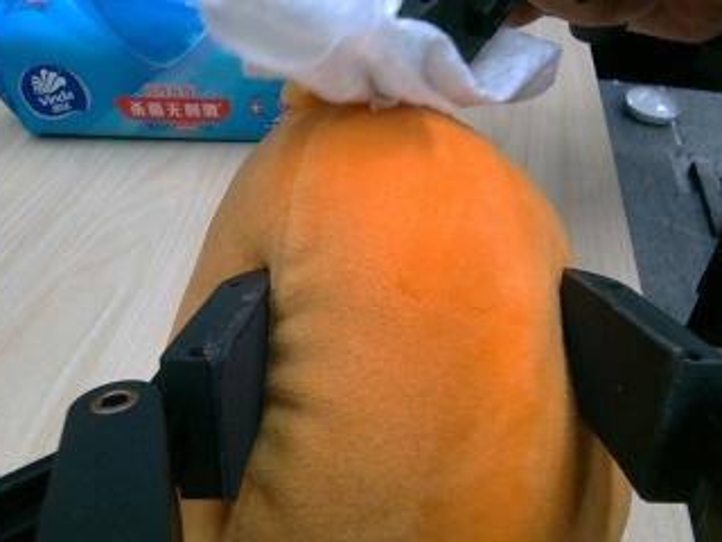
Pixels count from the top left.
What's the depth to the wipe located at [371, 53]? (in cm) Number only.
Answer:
9.7
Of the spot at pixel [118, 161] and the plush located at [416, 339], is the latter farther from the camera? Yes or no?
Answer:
no
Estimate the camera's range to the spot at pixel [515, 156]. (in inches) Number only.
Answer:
11.0
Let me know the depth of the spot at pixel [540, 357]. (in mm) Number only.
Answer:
84
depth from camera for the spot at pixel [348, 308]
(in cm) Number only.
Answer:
8.3
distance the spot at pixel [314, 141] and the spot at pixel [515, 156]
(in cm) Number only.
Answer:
21.3
